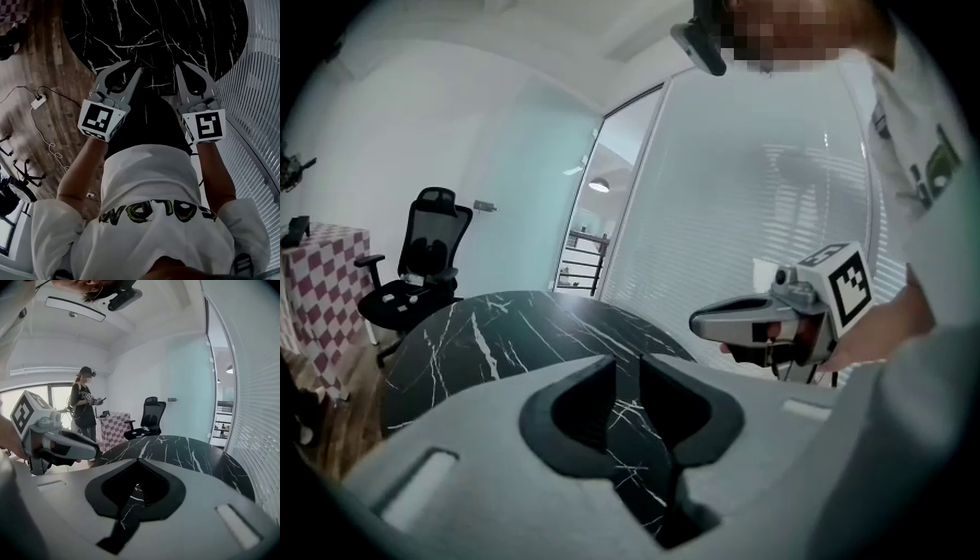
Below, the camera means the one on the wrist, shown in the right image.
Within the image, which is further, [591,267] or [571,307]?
[591,267]

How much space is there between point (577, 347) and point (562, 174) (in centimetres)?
167.2

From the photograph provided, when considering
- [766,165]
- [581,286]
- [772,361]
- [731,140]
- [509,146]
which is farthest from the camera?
[581,286]

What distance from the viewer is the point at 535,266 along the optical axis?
1576 millimetres

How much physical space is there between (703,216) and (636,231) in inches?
14.61

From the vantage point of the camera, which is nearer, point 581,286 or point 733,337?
point 733,337

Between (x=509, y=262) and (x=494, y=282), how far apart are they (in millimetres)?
262

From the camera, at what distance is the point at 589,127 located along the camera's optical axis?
1389 millimetres

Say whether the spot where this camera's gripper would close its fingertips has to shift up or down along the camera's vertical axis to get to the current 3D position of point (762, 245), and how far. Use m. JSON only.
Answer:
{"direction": "up", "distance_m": 0.162}

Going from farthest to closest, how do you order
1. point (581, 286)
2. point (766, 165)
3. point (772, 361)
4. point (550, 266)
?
point (581, 286), point (550, 266), point (766, 165), point (772, 361)

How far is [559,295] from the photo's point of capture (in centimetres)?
68.3

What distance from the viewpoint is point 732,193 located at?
0.55 meters

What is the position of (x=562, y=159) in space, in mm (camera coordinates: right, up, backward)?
(-673, 1157, -1364)

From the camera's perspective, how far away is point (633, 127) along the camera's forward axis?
1.50 metres

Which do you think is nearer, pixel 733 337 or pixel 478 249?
pixel 733 337

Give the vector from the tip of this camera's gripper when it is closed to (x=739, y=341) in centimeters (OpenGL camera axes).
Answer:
(9.5, -0.7, -2.4)

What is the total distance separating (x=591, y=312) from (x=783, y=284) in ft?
1.98

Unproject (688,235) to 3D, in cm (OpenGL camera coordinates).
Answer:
(25.1, 17.8, -67.5)

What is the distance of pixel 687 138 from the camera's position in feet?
2.29

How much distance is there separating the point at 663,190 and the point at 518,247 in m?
1.39

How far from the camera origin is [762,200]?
47.0 centimetres

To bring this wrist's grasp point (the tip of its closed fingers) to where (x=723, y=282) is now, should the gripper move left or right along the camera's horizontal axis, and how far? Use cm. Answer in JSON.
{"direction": "right", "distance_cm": 33.6}

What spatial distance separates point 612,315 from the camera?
667 millimetres

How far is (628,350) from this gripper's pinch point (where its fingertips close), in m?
0.40

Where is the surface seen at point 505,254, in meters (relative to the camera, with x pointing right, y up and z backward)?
(-1.167, 0.216, -1.336)

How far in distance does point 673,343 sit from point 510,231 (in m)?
1.60

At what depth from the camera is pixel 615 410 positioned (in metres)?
0.27
